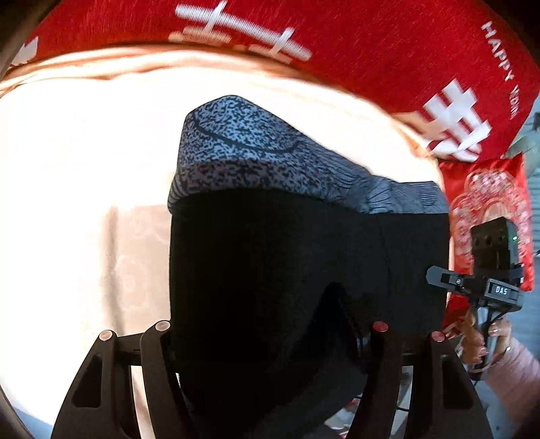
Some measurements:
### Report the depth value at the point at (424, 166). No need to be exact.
40 centimeters.

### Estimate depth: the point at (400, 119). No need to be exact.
29 centimeters.

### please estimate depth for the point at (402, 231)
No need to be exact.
18 centimeters.

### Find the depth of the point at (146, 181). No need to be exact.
15 centimeters.

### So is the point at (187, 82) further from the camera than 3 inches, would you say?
Yes.

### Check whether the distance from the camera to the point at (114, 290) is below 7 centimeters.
No.

